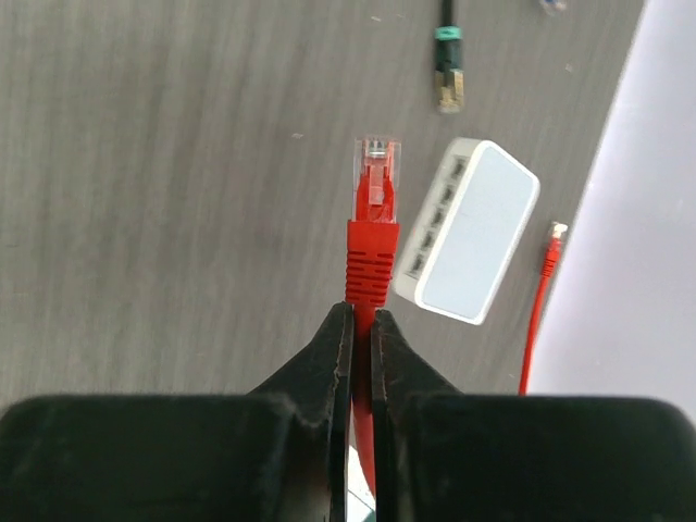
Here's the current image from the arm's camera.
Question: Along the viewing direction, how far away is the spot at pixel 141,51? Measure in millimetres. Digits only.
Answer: 177

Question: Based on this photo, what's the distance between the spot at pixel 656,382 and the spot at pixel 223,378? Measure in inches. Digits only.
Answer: 12.4

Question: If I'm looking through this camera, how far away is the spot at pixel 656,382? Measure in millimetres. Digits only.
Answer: 342

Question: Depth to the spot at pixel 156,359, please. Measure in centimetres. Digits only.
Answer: 21.6

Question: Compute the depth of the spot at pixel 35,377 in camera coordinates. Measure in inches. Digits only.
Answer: 7.5

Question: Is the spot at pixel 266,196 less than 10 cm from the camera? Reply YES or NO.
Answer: NO

